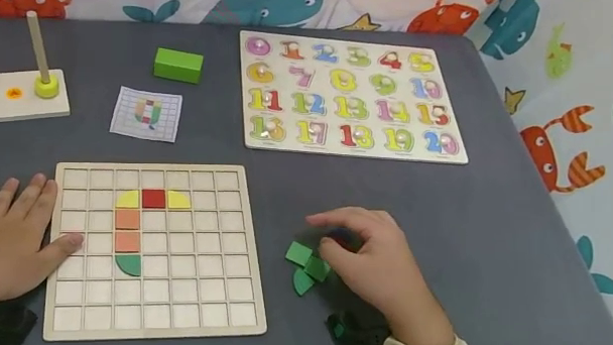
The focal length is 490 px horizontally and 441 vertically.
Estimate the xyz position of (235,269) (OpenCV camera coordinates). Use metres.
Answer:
(-0.076, 0.117, 0.522)

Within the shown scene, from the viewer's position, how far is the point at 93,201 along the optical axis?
0.512 m

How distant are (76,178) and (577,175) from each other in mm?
615

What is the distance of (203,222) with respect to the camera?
0.540m

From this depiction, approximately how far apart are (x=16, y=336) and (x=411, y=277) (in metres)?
0.375

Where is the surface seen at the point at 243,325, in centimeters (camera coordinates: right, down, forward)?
(-6.3, 17.2, 48.7)

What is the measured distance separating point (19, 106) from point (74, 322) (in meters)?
0.309

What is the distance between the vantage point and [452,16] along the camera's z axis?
0.853 metres

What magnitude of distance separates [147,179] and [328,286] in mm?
245

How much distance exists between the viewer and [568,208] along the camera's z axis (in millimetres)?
716

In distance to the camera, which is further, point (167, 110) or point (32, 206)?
point (167, 110)

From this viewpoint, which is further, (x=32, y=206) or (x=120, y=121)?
(x=120, y=121)

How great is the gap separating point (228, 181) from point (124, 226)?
140mm

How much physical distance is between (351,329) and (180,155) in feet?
0.949

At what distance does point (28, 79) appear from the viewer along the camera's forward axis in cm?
56.4

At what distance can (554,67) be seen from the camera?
789 millimetres

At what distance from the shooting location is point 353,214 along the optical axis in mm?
536

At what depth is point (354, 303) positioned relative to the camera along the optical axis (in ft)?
1.763

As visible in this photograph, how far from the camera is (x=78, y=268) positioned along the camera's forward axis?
0.466 m

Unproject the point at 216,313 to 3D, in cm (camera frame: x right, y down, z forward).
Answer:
(-9.1, 16.0, 48.6)
